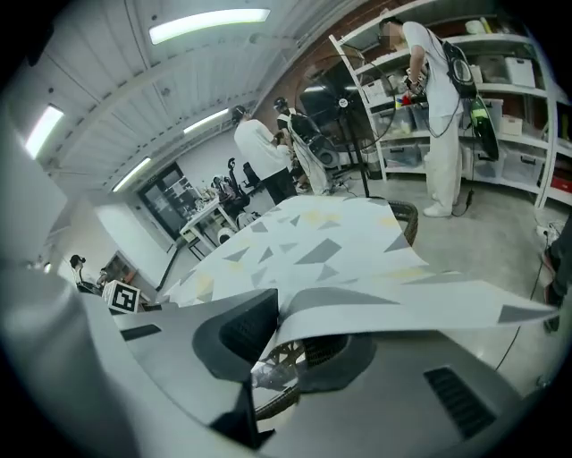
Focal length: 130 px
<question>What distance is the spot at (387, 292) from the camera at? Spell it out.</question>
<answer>nineteen centimetres</answer>
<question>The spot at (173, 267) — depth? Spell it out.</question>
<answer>three hundred four centimetres</answer>
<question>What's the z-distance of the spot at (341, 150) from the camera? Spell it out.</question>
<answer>two hundred fifty-three centimetres</answer>
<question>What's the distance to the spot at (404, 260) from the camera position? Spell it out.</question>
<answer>twenty-one centimetres</answer>
